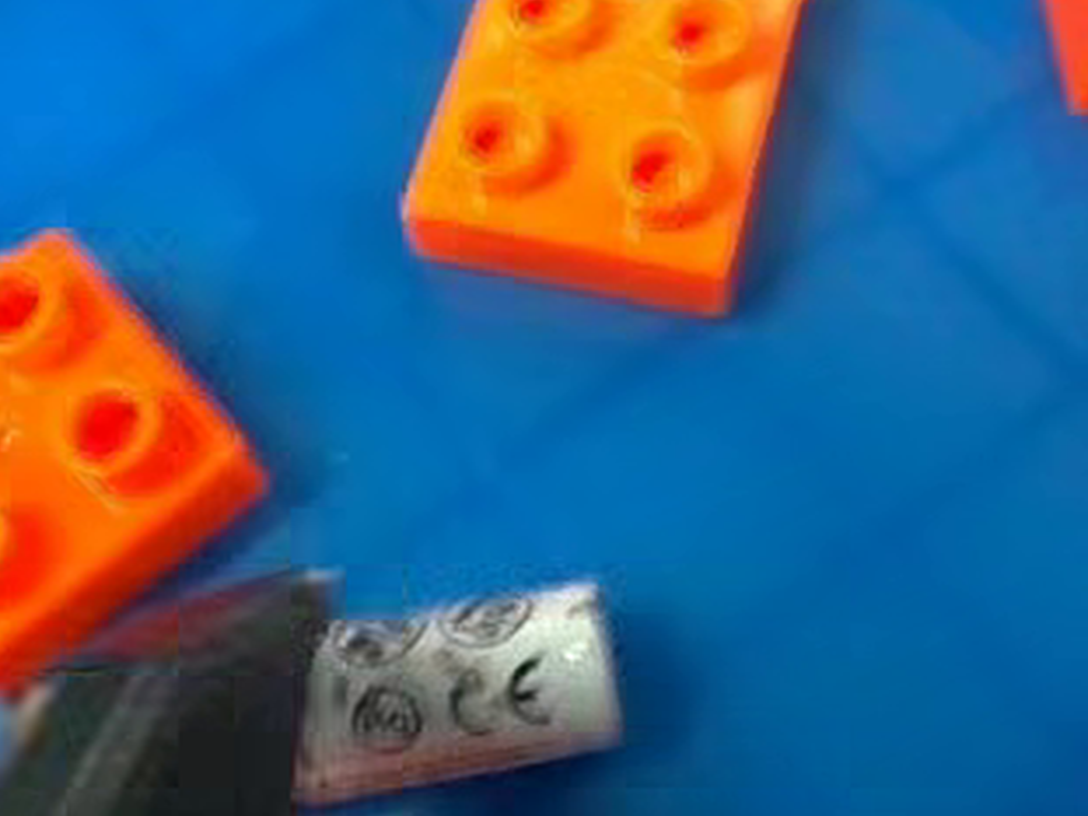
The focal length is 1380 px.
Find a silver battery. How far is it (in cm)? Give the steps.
Pixel: (505, 681)
Edges: (436, 610), (463, 776)
Apparent span = √((463 - 436)² + (776 - 610)²) = 168 px
Actual span ≈ 1.4 cm
Depth = focal length · actual span / apparent span = 1380 · 1.4 / 168 = 11.5 cm
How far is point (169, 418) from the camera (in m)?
0.12
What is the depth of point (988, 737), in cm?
12.3
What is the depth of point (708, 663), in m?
0.13
